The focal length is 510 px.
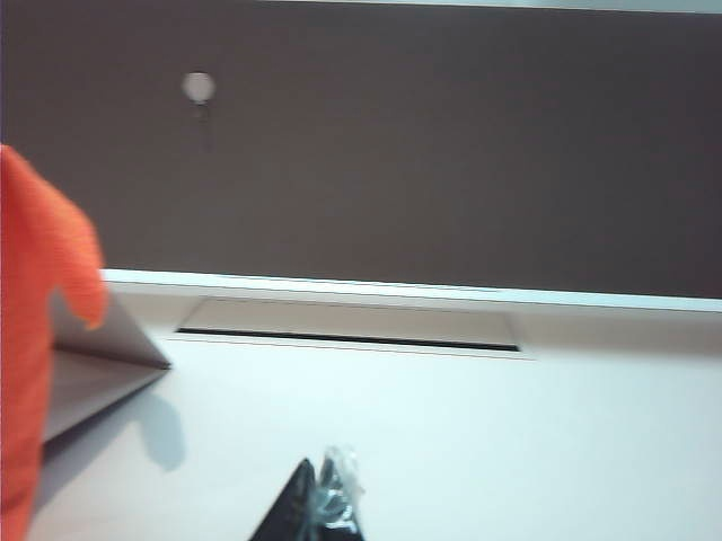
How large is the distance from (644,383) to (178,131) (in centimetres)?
56.7

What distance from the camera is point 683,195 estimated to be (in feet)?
1.962

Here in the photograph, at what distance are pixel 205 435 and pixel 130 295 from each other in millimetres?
317

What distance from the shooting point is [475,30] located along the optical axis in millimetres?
547

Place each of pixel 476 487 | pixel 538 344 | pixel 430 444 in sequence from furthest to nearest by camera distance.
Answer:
pixel 538 344
pixel 430 444
pixel 476 487

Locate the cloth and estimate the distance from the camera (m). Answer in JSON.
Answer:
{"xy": [40, 327], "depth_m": 0.317}

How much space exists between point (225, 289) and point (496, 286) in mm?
349

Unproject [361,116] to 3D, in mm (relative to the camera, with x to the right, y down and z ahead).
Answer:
(-7, -174, 585)

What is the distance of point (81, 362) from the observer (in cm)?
48.5

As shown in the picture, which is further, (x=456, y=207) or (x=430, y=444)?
(x=456, y=207)

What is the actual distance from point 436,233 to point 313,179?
0.537ft

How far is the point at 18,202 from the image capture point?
29.3cm

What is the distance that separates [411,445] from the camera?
0.393m

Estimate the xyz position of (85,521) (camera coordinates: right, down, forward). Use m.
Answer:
(-0.173, 0.155, 0.316)

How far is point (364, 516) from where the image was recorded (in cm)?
32.7

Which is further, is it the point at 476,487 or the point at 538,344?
the point at 538,344

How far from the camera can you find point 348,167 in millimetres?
607

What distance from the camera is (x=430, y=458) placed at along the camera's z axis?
0.381 meters
